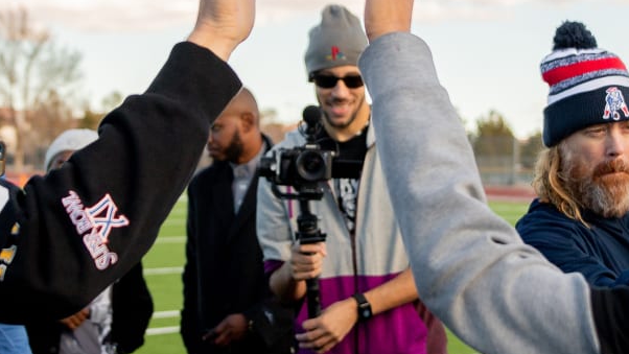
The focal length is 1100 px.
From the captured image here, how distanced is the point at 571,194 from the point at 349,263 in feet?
4.71

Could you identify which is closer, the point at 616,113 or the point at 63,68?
the point at 616,113

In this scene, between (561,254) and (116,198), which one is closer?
(116,198)

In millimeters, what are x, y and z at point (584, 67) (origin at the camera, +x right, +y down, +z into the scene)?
(856, -348, 3480)

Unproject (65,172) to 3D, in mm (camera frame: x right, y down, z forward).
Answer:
(-360, -6, 1600)

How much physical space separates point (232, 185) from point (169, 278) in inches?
428

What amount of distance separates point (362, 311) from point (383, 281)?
21 centimetres

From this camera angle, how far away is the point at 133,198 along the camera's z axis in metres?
1.63

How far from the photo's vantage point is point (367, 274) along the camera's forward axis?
4545mm

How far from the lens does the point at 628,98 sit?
11.4ft

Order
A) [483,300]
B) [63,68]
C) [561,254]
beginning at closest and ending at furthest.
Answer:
[483,300] → [561,254] → [63,68]

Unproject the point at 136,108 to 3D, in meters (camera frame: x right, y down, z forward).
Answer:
(-0.27, -0.10, 1.67)

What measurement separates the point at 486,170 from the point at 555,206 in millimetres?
43907

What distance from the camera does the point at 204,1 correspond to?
1.81 metres

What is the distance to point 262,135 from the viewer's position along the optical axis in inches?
228

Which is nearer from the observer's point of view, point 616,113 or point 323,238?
point 616,113

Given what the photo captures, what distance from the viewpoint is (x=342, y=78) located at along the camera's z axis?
489cm

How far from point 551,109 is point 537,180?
252 mm

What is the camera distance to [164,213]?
5.61 ft

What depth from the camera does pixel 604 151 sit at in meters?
3.36

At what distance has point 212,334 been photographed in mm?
5201

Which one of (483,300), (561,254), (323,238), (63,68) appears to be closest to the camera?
(483,300)

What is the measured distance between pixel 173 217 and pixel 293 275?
25.5 m
